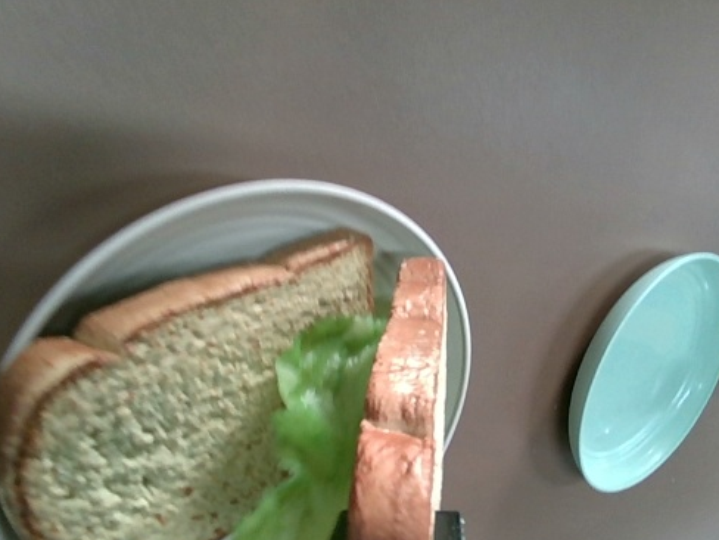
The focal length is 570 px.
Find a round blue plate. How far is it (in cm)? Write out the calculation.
Position in the image: (657, 351)
Endpoints: (589, 481), (713, 254)
Span in the image = √((713 − 589)² + (481 − 254)²) = 259 px
Physical span ≈ 19.2 cm
Depth = focal length × physical span / span in the image = 570 × 19.2 / 259 = 42.3 cm
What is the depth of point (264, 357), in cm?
21.2
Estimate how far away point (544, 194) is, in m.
0.317
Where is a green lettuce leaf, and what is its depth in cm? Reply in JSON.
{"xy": [323, 372], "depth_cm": 21.6}
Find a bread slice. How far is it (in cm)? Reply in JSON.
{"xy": [130, 453], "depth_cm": 18.9}
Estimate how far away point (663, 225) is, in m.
0.405
